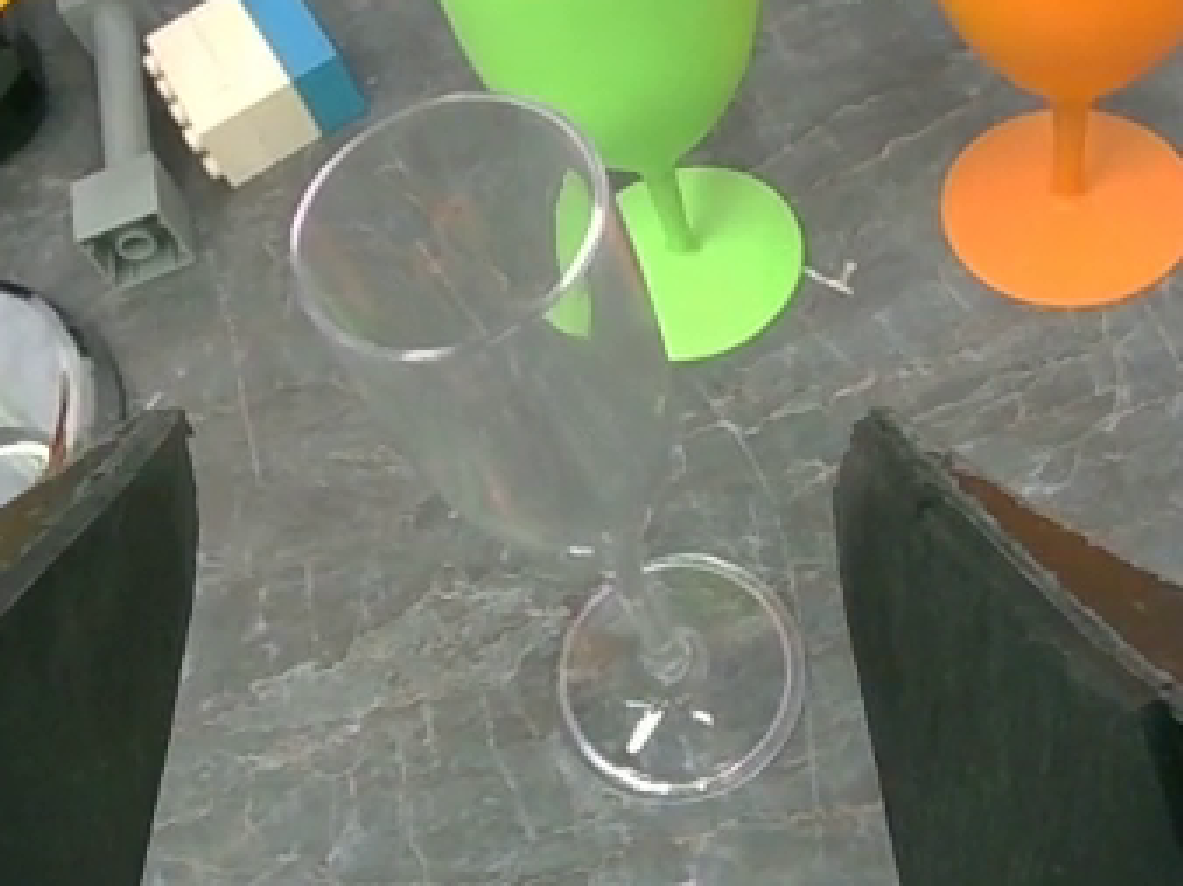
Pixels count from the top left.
Suppose a half-photo thumbnail must exclude the blue-and-white block near 246,68. Which half, left or right, should it show?
Answer: right
To shove the blue-and-white block near 246,68 toward the middle of the image, which side of it do you press on, right or left?
Answer: left
